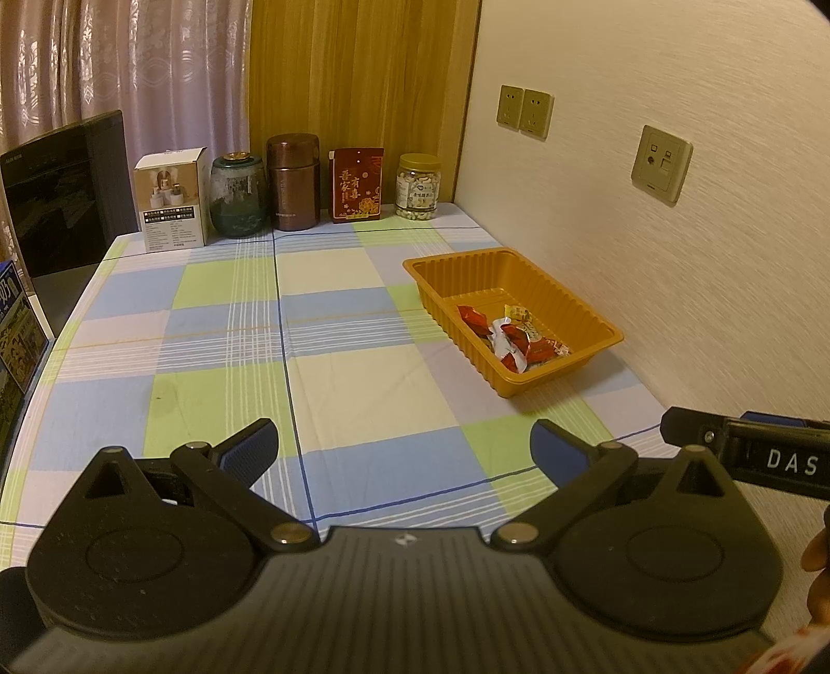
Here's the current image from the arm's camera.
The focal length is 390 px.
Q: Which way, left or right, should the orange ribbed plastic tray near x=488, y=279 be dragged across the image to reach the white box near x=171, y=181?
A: left
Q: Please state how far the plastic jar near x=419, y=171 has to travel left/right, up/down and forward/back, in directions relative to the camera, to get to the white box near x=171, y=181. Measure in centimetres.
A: left 46.8 centimetres, then down 6.5 centimetres, then back 20.2 centimetres
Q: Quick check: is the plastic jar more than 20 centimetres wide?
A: nope
